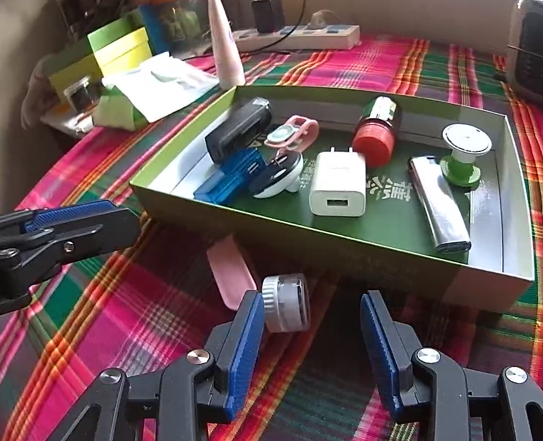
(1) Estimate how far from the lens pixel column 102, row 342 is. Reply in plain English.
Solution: I'd say 156 mm.
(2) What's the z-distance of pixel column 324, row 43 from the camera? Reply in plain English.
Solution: 403 mm or so.
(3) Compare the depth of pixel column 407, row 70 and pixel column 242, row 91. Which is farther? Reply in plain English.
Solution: Pixel column 407, row 70 is the more distant one.
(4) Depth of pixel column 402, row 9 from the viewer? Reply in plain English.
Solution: Around 417 mm.
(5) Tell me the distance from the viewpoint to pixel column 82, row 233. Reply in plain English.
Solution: About 110 mm.
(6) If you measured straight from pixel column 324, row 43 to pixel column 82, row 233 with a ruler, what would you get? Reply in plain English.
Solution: I get 433 mm.
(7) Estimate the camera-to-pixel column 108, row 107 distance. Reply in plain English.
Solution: Pixel column 108, row 107 sits about 322 mm away.
